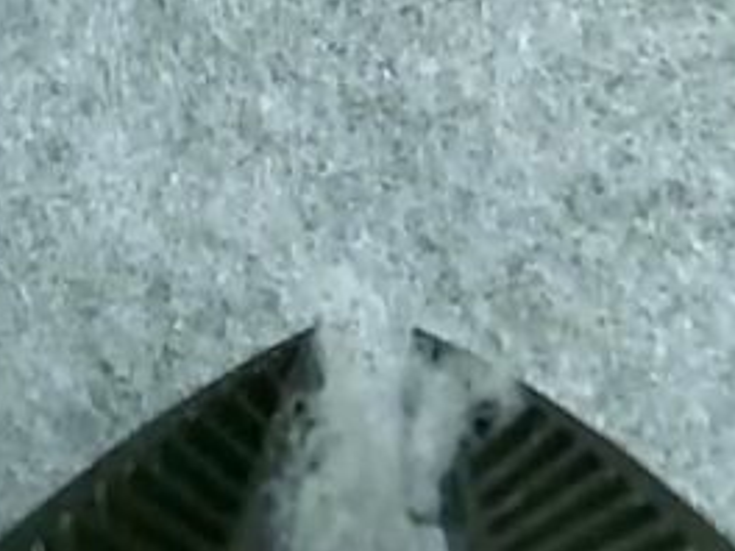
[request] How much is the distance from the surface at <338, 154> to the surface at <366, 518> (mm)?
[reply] About 37 mm.
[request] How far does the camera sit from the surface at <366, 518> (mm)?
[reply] About 129 mm.
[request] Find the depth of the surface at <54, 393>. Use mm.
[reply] About 136 mm.
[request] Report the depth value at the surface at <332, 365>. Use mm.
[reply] About 131 mm.
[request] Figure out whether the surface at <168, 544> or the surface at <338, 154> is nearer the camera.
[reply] The surface at <168, 544>.
